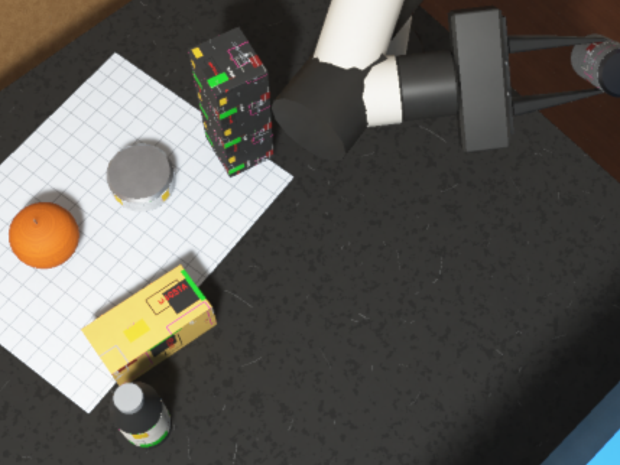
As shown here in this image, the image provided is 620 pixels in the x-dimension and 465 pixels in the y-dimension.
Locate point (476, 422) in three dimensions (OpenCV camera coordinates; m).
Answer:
(0.203, 0.232, 1.199)

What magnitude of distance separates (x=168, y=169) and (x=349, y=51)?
339mm

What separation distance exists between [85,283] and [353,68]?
0.453 m

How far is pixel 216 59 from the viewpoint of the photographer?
114.4 centimetres

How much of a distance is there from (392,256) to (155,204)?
312mm

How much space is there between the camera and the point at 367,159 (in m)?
1.337

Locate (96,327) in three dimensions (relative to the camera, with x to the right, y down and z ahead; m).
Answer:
(-0.247, 0.110, 1.174)

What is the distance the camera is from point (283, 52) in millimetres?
1401

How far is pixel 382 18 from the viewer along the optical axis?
106.1 centimetres

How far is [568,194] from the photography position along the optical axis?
131.8 centimetres

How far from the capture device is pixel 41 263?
122.8 cm

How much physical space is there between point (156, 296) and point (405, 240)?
0.328m

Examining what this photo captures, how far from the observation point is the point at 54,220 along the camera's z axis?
4.009 ft

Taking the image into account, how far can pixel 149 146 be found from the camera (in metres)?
1.303
